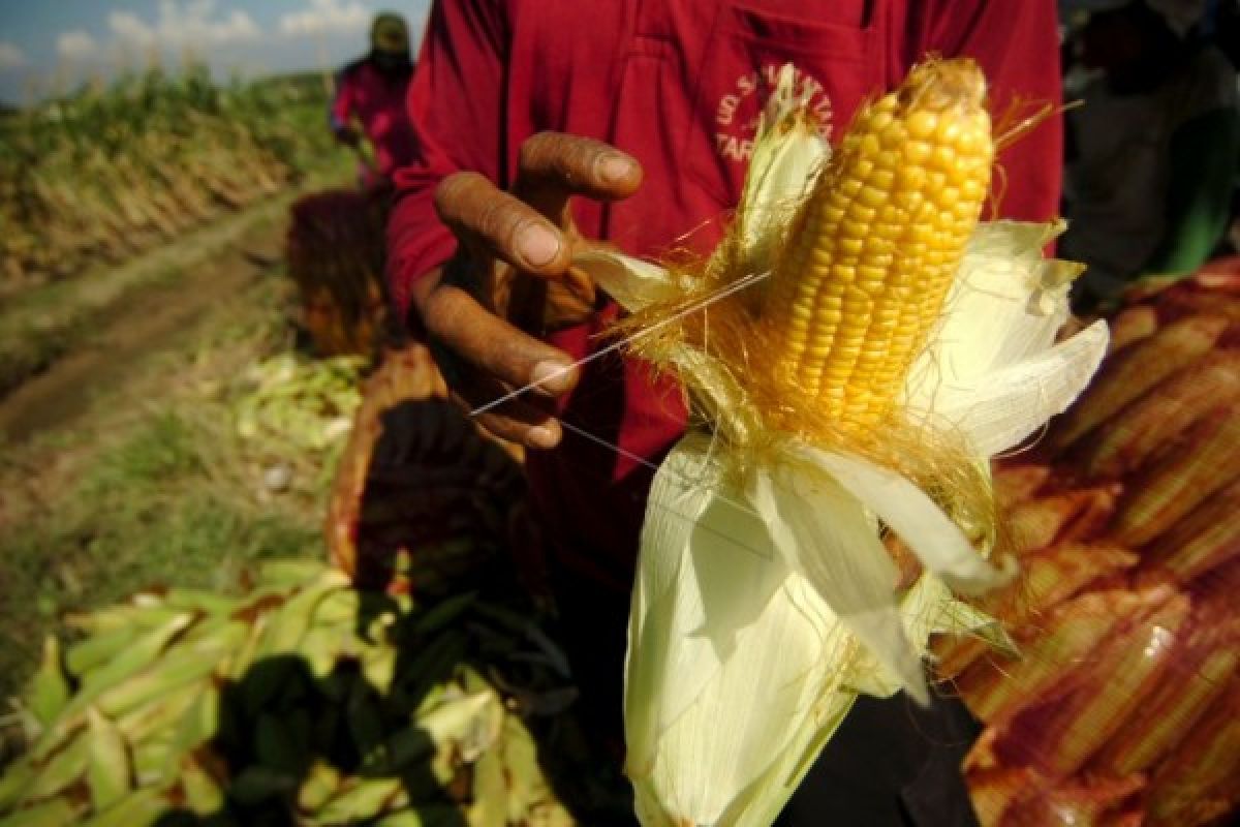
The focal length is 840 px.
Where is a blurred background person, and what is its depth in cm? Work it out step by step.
Location: (377, 100)
Edges: (368, 184), (384, 11)
Apparent size = sqrt((384 - 368)^2 + (184 - 11)^2) = 174 px
True size: about 80.0 cm
Distance = focal length * true size / apparent size = 840 * 80.0 / 174 = 386.2 cm
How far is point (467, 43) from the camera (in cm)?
114.4
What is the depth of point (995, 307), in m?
0.913
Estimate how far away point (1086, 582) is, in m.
1.052
